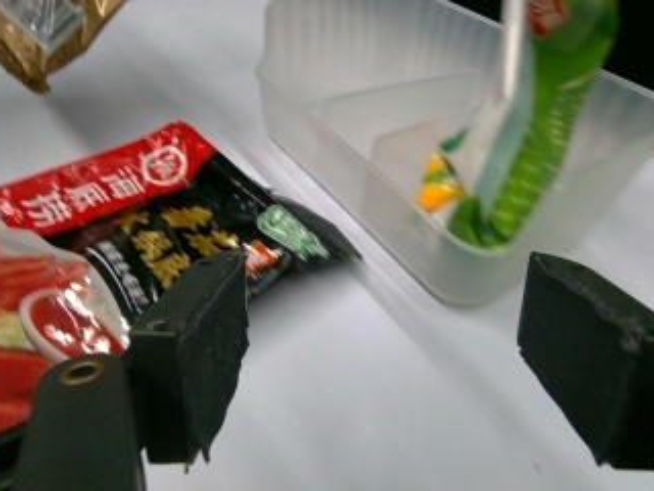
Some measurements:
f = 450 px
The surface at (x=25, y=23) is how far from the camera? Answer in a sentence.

The camera is 9.6 inches from the surface at (x=25, y=23).

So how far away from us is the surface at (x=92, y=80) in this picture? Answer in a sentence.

I'd say 15.4 inches.

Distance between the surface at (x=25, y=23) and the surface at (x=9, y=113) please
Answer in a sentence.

My estimate is 5.2 inches.

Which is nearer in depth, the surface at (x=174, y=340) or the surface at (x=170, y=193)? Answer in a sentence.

The closer one is the surface at (x=174, y=340).

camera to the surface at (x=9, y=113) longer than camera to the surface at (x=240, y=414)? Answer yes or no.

yes

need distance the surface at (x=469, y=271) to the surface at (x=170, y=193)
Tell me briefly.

approx 6.8 inches

